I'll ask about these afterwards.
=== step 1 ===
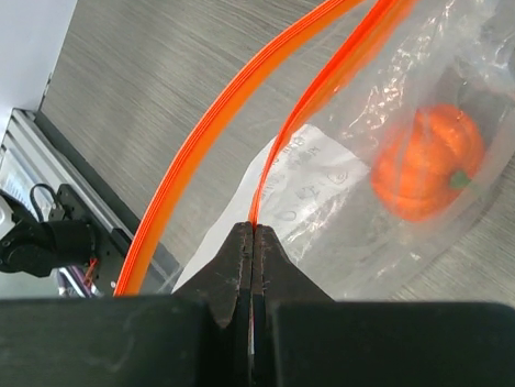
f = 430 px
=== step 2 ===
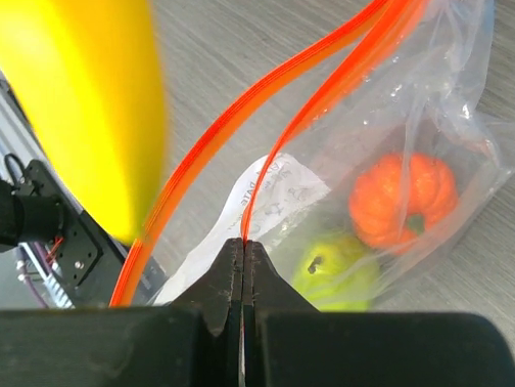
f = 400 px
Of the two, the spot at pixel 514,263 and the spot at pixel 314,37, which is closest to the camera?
Of the two, the spot at pixel 514,263 and the spot at pixel 314,37, the one nearest the camera is the spot at pixel 514,263.
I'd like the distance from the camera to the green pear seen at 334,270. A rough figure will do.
The camera sees the green pear seen at 334,270 at a depth of 0.34 meters.
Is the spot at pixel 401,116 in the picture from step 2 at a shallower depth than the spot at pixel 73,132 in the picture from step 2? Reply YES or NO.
NO.
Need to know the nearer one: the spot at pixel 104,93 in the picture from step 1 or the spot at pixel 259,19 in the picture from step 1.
Between the spot at pixel 104,93 in the picture from step 1 and the spot at pixel 259,19 in the picture from step 1, the one more in the foreground is the spot at pixel 259,19 in the picture from step 1.
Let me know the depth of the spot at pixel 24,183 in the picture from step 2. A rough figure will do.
The distance from the camera to the spot at pixel 24,183 in the picture from step 2 is 0.58 meters.
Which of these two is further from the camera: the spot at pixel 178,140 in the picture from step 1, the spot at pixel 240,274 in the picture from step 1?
Looking at the spot at pixel 178,140 in the picture from step 1 and the spot at pixel 240,274 in the picture from step 1, the one further back is the spot at pixel 178,140 in the picture from step 1.
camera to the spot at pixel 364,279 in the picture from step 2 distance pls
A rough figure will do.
Relative to the camera, the spot at pixel 364,279 in the picture from step 2 sits at a depth of 0.34 meters.
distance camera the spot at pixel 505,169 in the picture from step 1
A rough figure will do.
The range from the camera to the spot at pixel 505,169 in the picture from step 1 is 0.30 meters.
